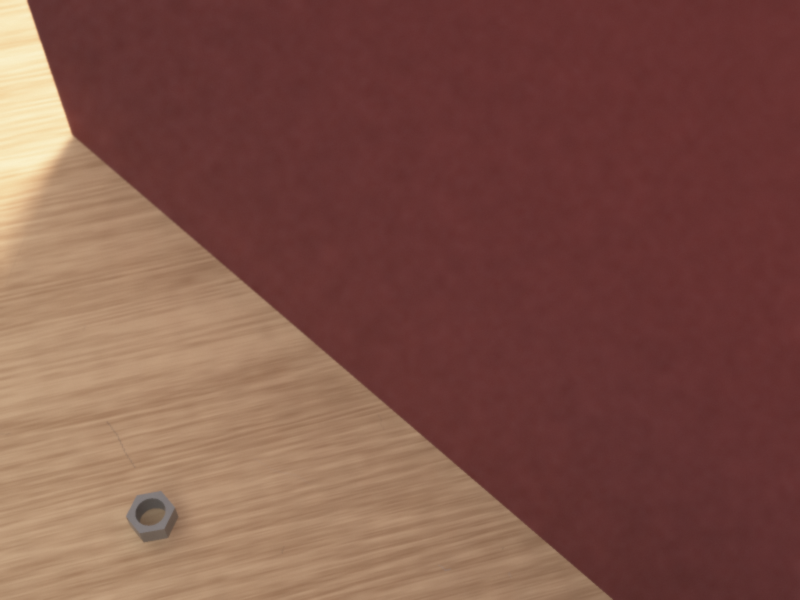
camera-to-spot at 253,565 distance (m): 0.274
range delta the spot at 85,134 minus the nut at pixel 148,504 (m): 0.063
nearest to cam (the spot at 139,151|the spot at 686,188): spot at 686,188
the spot at 253,565 / the spot at 85,134 distance (m): 0.138
distance from camera to the spot at 443,420 (m): 0.277
line length the nut at pixel 148,504 to the spot at 300,287 (m): 0.061
depth at the spot at 121,102 (m): 0.306
